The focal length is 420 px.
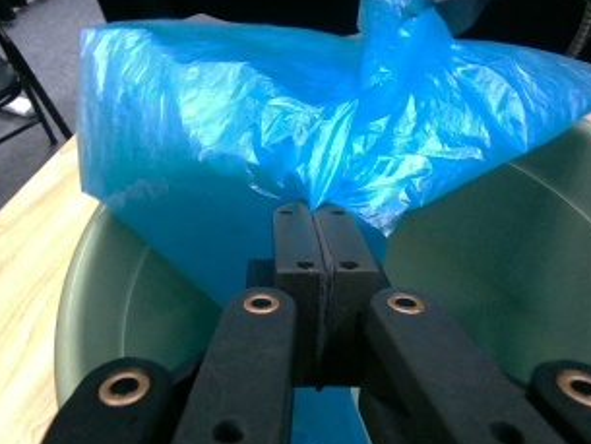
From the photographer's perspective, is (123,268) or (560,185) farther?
(560,185)

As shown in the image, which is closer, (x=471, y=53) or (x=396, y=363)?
(x=396, y=363)

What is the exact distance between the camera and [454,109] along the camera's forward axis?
0.132 meters

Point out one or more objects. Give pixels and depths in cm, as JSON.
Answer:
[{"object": "bag", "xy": [314, 136], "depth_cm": 12.5}, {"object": "bin", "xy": [539, 282], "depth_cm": 21.0}]

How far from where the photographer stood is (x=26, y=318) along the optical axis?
342mm

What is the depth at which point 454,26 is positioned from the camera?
17.1 cm

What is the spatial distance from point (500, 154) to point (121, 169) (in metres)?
0.125

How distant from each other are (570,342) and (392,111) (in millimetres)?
144

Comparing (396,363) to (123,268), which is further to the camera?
(123,268)

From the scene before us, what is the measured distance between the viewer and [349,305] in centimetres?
8.3

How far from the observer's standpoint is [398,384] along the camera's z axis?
63mm

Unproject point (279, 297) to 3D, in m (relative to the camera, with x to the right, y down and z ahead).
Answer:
(-0.003, 0.013, 0.074)

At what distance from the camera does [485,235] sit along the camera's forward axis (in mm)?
227

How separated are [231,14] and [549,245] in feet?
5.051

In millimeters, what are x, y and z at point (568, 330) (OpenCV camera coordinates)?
(123, 49, 197)

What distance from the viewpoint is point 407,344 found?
6.4 cm

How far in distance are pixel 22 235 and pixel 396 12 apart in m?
0.401

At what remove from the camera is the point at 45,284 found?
36.2 cm
